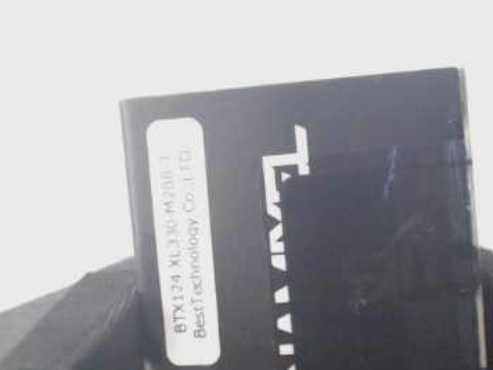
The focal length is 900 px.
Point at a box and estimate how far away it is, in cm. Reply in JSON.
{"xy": [302, 214], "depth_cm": 12.4}
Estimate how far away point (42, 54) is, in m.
0.306
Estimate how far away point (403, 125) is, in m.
0.122
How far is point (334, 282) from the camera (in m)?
0.125
